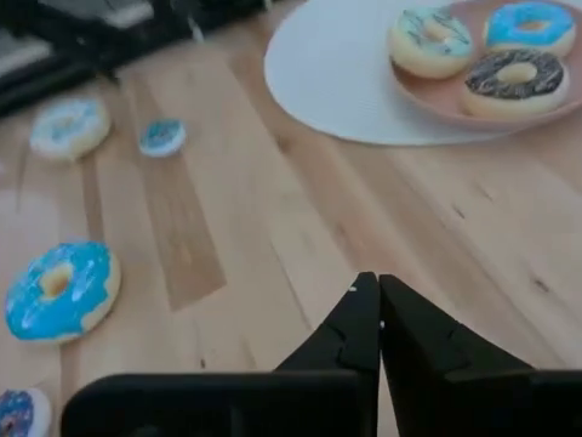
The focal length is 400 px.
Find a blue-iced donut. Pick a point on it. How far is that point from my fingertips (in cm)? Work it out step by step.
Where the fingertips would meet: at (377, 288), depth ≈ 10.9 cm
Blue-iced donut: at (530, 24), depth ≈ 35.6 cm
Ahead = object depth − fingertip depth = 35.6 − 10.9 = 24.7 cm
Right of the fingertips ≈ 16.4 cm
Down from the fingertips ≈ -19.7 cm
Total distance = √(ahead² + right² + down²) = √(24.7² + 16.4² + (-19.7)²) = 35.6 cm
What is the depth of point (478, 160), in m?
0.326
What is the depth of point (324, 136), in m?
0.377
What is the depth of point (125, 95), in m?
0.487
